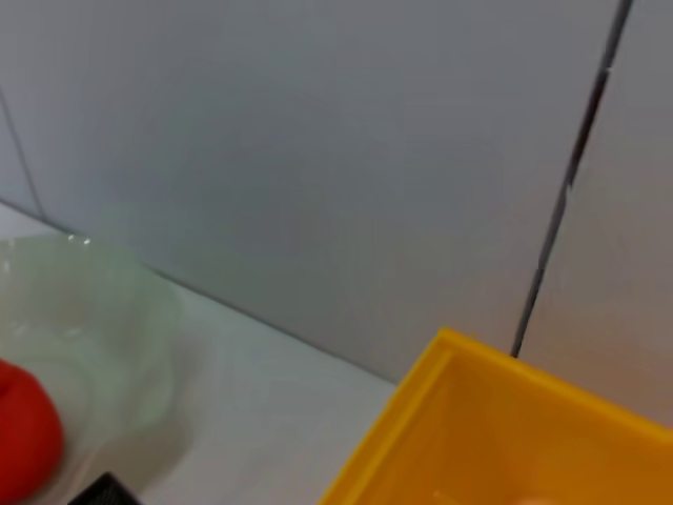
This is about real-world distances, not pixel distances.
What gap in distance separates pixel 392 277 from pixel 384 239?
26 mm

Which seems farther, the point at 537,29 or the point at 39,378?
the point at 39,378

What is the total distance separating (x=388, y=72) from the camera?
0.295 metres

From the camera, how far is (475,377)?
294 millimetres

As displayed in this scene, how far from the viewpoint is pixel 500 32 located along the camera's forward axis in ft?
0.847

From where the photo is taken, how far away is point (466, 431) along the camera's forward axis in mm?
320

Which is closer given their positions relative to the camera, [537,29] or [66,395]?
[537,29]

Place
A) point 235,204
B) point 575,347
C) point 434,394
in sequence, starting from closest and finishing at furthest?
point 434,394, point 575,347, point 235,204

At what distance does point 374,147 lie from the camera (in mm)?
324

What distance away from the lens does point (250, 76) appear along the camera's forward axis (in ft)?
1.111

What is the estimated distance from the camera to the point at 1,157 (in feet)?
1.728

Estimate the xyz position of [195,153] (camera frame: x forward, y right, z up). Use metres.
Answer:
(0.397, -0.092, 0.063)

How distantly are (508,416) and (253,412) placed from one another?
0.562ft

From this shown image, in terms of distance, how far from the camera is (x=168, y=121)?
0.393 meters

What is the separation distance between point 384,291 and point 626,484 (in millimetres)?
160

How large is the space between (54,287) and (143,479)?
0.155 metres

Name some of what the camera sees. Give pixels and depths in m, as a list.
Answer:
- orange (21, 431): 0.337 m
- plate (96, 336): 0.436 m

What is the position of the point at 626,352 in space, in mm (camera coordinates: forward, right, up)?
(313, 138, -48)
